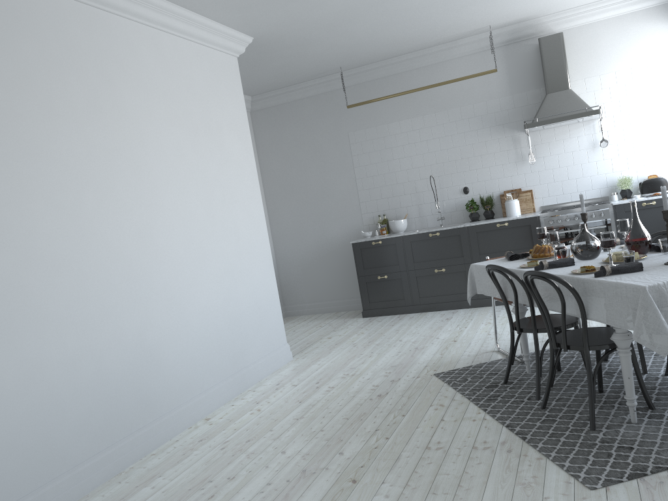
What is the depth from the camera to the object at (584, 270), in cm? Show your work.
Opposite edges: (571, 271), (599, 269)
Physical span across the line of sight ≈ 16.4 cm
Span in the image = √((599 − 571)² + (271 − 269)²) = 28 px
Focal length ≈ 580 px
Depth = focal length × physical span ÷ span in the image = 580 × 16.4 ÷ 28 = 339.7 cm
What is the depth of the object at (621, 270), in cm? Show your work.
Opposite edges: (595, 272), (642, 265)
Physical span across the line of sight ≈ 26.3 cm
Span in the image = √((642 − 595)² + (272 − 265)²) = 48 px
Depth = focal length × physical span ÷ span in the image = 580 × 26.3 ÷ 48 = 317.8 cm
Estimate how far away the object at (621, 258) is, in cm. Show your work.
Opposite edges: (603, 258), (645, 258)
Physical span across the line of sight ≈ 26.1 cm
Span in the image = 645 − 603 = 42 px
Depth = focal length × physical span ÷ span in the image = 580 × 26.1 ÷ 42 = 360.4 cm
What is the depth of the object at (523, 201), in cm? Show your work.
Opposite edges: (501, 204), (533, 199)
Physical span across the line of sight ≈ 42.3 cm
Span in the image = √((533 − 501)² + (204 − 199)²) = 32 px
Depth = focal length × physical span ÷ span in the image = 580 × 42.3 ÷ 32 = 766.7 cm
